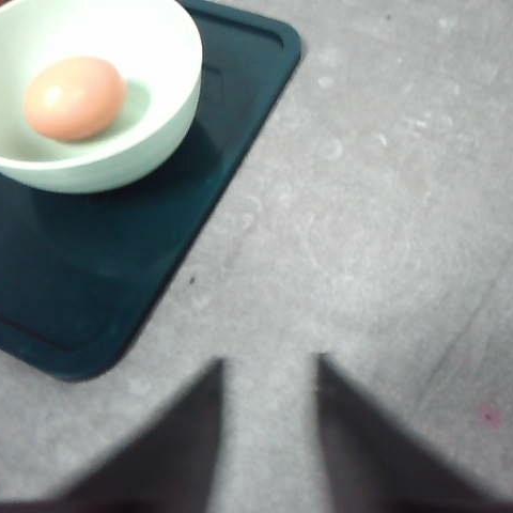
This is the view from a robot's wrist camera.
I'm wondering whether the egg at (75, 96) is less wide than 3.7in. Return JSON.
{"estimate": true}
